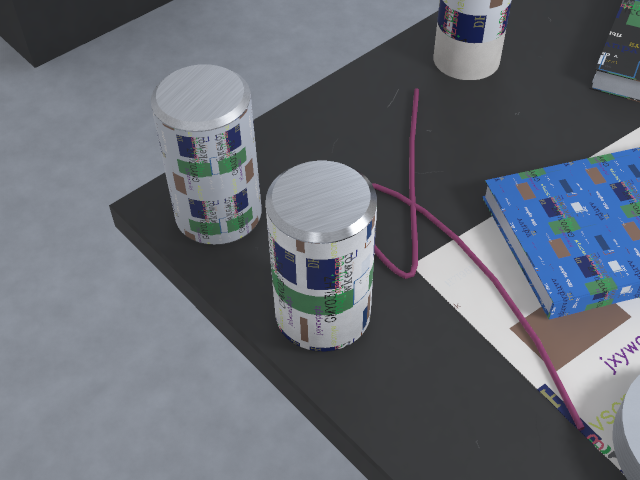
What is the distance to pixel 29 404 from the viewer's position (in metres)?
1.536

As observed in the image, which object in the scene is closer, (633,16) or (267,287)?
(267,287)

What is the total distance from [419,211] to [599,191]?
0.443ft

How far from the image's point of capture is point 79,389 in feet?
5.099

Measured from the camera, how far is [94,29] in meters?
2.203

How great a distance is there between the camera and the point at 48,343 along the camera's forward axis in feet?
5.312

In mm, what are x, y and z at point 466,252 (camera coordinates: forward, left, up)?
(626, -107, -9)

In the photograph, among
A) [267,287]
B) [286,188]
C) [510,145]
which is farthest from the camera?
[510,145]

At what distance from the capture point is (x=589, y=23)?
808 mm

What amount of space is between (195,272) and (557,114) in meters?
0.337

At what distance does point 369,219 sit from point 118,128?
1.609m

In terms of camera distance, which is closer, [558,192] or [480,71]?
[558,192]

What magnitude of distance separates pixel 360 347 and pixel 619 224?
21.2 cm

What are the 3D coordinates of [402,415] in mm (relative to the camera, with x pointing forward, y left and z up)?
(545, -53, -112)

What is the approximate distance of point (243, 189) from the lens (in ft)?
1.977

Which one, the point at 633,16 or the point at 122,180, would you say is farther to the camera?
the point at 122,180

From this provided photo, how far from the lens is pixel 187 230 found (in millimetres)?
630

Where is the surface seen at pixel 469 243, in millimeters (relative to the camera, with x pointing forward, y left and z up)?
(635, -111, -3)

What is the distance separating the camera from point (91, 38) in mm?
2213

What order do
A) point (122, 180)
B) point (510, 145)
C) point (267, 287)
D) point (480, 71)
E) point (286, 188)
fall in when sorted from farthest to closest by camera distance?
point (122, 180) > point (480, 71) > point (510, 145) > point (267, 287) > point (286, 188)

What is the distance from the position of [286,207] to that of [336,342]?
11.4 cm

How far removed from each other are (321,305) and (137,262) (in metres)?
1.268

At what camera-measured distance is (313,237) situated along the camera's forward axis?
485 millimetres
